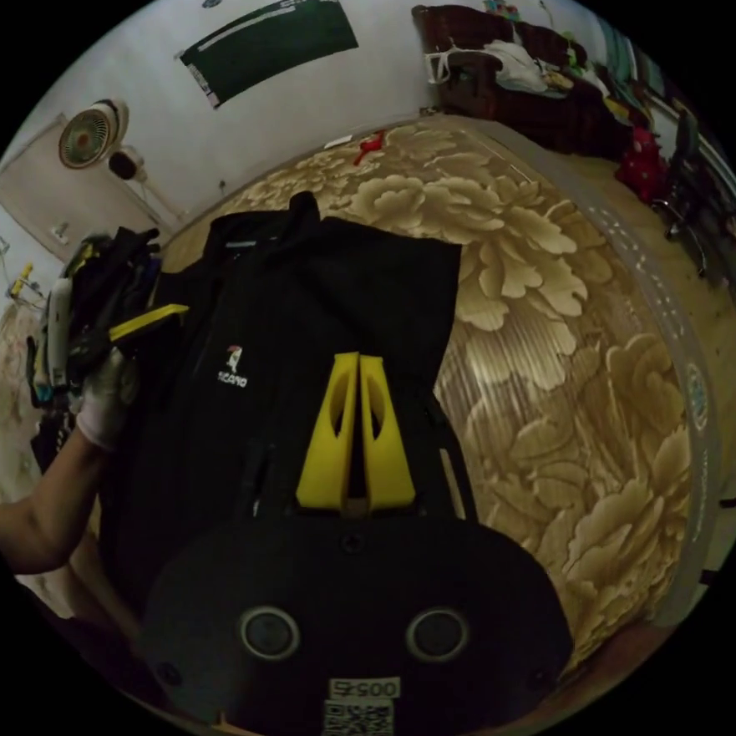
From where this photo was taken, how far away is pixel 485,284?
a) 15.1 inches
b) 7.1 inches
b
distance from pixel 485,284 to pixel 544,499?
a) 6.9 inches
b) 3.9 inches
a
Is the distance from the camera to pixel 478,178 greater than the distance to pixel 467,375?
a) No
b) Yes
b
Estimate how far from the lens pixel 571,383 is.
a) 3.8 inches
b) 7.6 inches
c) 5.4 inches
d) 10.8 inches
c
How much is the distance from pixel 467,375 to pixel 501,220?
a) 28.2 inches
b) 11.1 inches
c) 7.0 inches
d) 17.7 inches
c
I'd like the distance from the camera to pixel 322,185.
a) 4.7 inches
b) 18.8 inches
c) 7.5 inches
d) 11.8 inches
d
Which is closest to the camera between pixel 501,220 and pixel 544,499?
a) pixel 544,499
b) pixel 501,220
a
